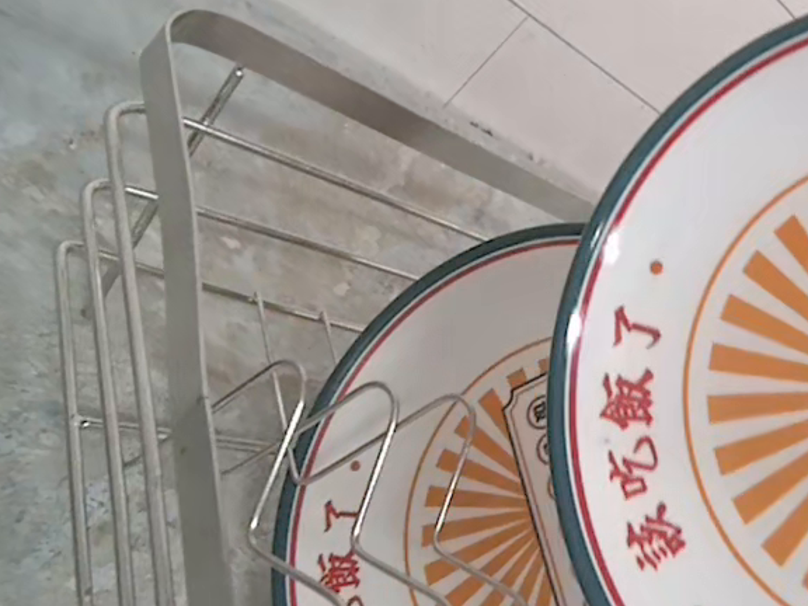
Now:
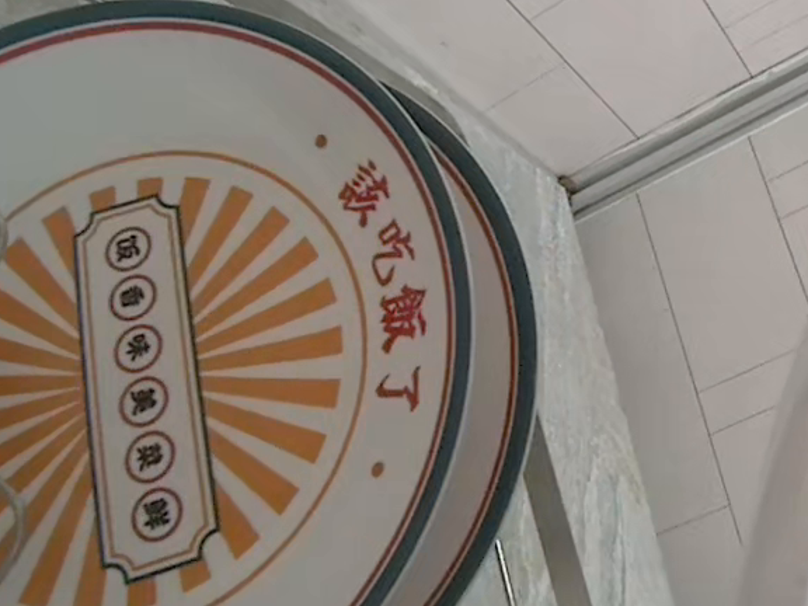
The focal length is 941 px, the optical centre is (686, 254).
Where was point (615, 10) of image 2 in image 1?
hidden
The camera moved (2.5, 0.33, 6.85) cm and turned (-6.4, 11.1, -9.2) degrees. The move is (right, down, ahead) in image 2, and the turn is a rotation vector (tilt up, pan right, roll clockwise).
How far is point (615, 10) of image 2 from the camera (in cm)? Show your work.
In image 1: hidden, so can't triangulate
Estimated depth ≈ 73.0 cm
